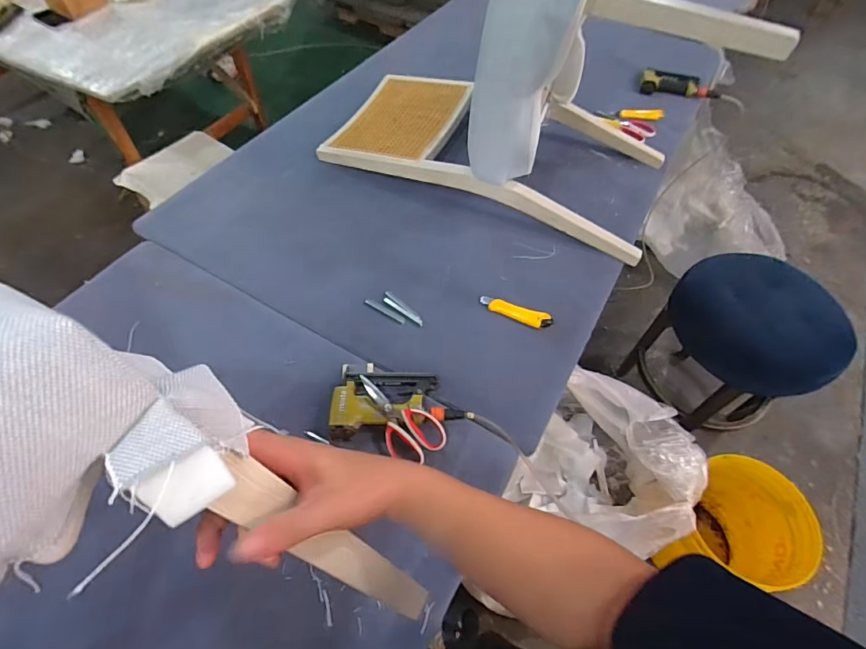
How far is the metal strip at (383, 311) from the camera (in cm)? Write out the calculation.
Opposite edges: (365, 299), (405, 323)
Real size across the view ~ 10.2 cm
Size in the image = sqrt((405 - 365)**2 + (323 - 299)**2) = 47 px
Focal length ~ 450 px
Depth = focal length * real size / size in the image = 450 * 10.2 / 47 = 97.7 cm
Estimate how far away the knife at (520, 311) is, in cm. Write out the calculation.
Opposite edges: (478, 300), (553, 322)
Real size across the view ~ 16.9 cm
Size in the image = sqrt((553 - 478)**2 + (322 - 300)**2) = 78 px
Depth = focal length * real size / size in the image = 450 * 16.9 / 78 = 97.5 cm
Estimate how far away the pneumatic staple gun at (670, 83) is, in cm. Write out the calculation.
Opposite edges: (639, 84), (710, 90)
Real size across the view ~ 24.7 cm
Size in the image = sqrt((710 - 639)**2 + (90 - 84)**2) = 71 px
Depth = focal length * real size / size in the image = 450 * 24.7 / 71 = 156.5 cm
